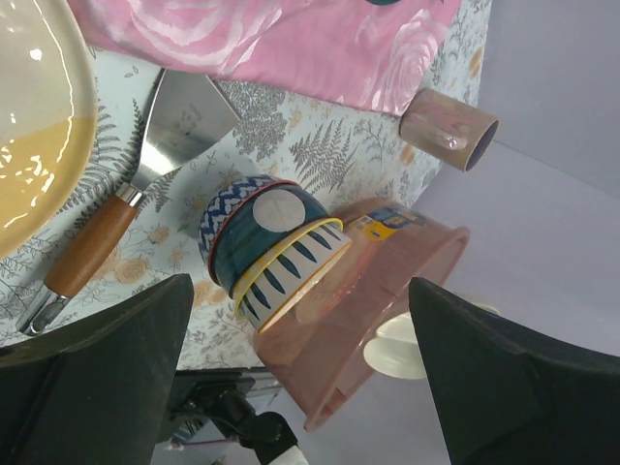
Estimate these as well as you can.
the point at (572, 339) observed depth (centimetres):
74.7
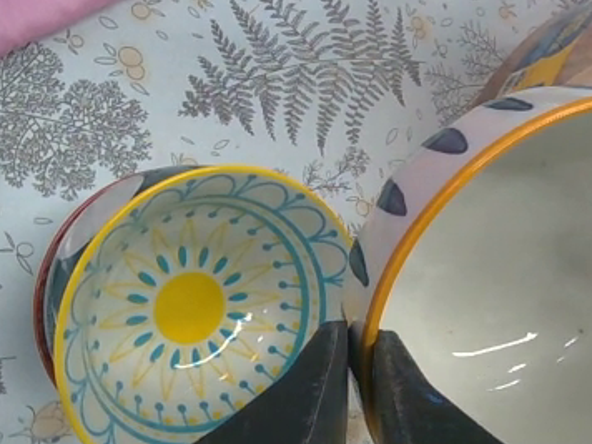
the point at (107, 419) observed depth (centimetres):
23.5
